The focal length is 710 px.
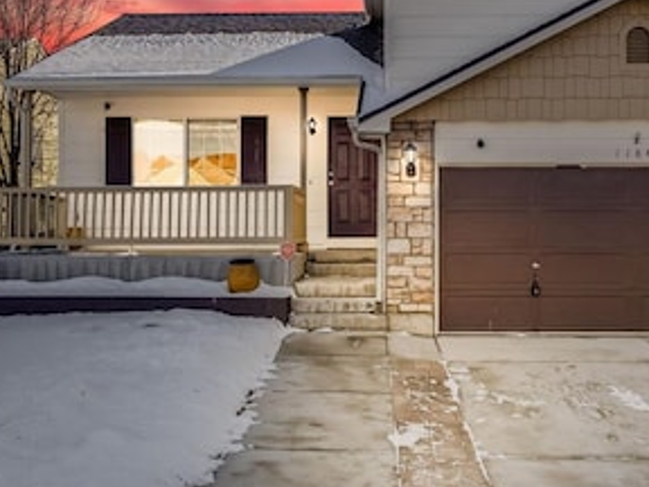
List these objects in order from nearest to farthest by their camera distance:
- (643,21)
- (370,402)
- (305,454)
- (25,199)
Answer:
(305,454) → (370,402) → (643,21) → (25,199)

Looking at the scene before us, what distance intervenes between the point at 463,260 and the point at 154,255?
192 inches

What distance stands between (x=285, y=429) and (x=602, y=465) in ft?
8.04

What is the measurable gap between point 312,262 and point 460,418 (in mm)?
6468

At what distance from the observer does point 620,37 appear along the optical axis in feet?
32.2

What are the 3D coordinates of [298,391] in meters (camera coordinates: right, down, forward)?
(-0.24, 1.43, 7.11)

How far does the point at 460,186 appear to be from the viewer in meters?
10.3

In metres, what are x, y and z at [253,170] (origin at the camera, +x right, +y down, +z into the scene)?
(-1.28, -1.37, 13.18)

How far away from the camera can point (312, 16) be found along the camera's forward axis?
15756 mm

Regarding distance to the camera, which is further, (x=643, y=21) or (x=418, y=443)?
(x=643, y=21)

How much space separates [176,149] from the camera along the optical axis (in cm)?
1352

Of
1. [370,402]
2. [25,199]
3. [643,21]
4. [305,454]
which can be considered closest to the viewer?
[305,454]

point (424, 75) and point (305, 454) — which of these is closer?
point (305, 454)

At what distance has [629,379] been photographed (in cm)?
752

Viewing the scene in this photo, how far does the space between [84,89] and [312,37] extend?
444cm

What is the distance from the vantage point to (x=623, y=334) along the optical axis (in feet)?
33.0

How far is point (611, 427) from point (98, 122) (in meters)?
10.7

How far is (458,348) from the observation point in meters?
9.31

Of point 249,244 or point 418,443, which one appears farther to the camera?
point 249,244

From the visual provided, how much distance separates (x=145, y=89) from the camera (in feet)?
41.5

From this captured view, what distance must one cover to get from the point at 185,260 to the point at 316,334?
245 cm

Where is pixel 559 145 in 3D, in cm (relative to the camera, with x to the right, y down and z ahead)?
(342, -143, 1010)

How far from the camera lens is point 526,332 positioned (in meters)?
10.2
